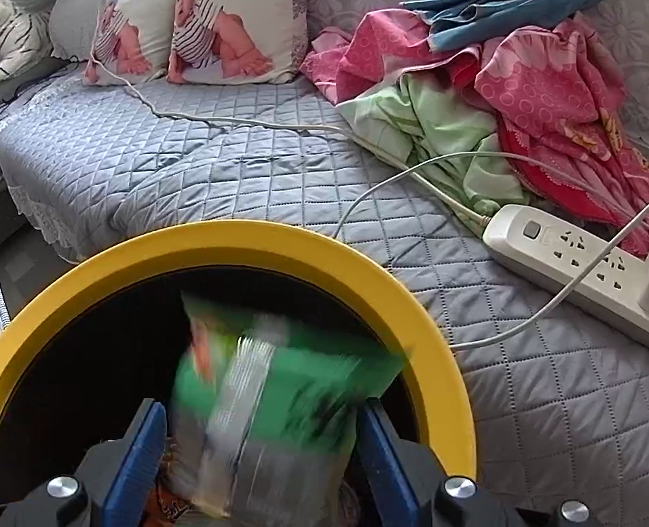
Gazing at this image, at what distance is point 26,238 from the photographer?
48.64 inches

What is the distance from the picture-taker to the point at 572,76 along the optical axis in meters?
0.37

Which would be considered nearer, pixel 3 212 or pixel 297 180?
pixel 297 180

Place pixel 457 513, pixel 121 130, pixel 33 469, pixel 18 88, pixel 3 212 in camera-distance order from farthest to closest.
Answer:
pixel 18 88 > pixel 3 212 > pixel 121 130 > pixel 33 469 > pixel 457 513

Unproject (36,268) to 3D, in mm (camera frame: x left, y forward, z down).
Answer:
(910, 1104, 0)

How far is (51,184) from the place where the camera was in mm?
613

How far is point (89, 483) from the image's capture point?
71mm

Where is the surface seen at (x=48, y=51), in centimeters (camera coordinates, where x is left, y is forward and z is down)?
(134.0, 158.1, -113.7)

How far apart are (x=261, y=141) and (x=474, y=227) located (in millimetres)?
319

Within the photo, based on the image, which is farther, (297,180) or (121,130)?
(121,130)

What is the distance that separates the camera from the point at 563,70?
37.1 cm

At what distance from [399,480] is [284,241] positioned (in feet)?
0.54

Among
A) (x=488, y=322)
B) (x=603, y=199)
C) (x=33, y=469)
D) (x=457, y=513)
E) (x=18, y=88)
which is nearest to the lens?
(x=457, y=513)

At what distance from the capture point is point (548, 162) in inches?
14.94

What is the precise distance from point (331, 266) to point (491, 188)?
23.8cm

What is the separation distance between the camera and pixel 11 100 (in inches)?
53.28

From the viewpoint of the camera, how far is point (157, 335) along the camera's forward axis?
0.26 metres

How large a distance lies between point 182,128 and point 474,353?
0.57 meters

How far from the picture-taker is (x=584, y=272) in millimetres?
290

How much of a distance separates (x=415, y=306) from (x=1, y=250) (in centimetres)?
159.2

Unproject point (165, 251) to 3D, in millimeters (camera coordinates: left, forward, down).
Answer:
(96, 242, -8)

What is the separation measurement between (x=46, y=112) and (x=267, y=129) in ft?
2.76

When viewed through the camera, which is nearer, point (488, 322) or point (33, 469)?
point (33, 469)
